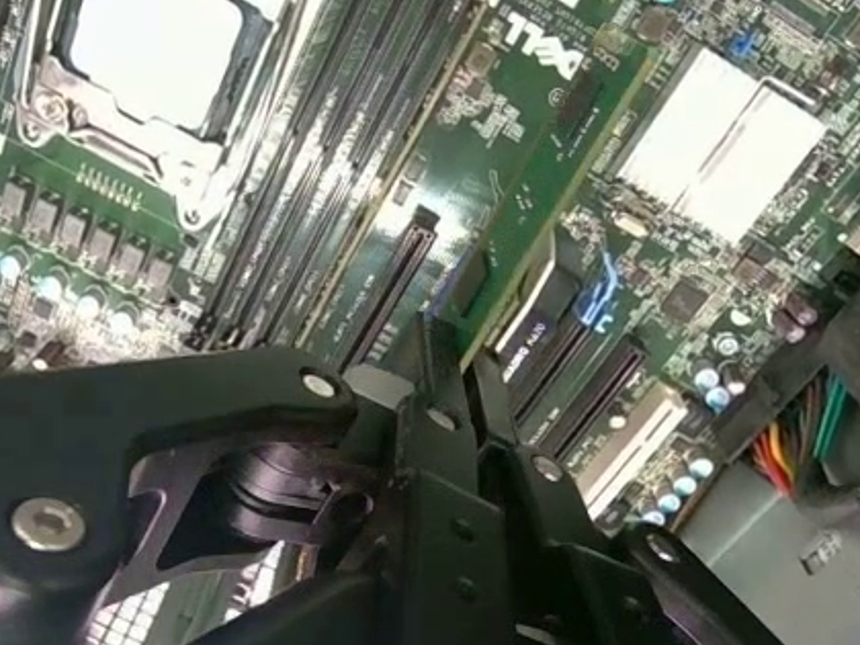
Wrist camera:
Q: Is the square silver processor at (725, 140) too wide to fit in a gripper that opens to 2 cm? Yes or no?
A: Yes.
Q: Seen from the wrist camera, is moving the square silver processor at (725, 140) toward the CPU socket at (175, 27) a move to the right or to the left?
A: Left.
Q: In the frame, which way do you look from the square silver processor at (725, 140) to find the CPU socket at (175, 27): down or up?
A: Up.
